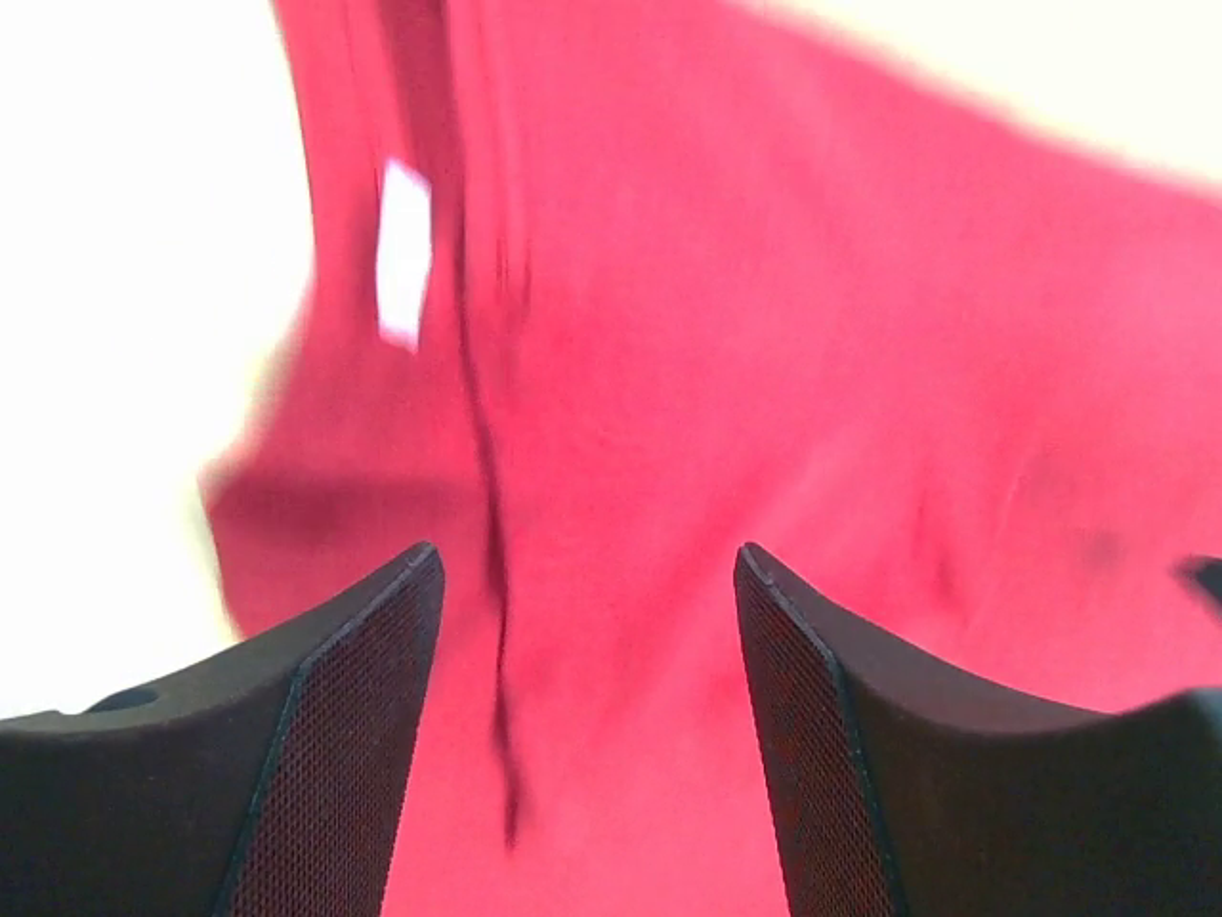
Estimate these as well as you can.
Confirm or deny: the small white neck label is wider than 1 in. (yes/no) no
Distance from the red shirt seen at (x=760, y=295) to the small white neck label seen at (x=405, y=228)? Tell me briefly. It comes to 4.3 in.
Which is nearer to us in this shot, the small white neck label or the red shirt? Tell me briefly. The closer one is the small white neck label.
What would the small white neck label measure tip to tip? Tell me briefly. About 1.8 in.
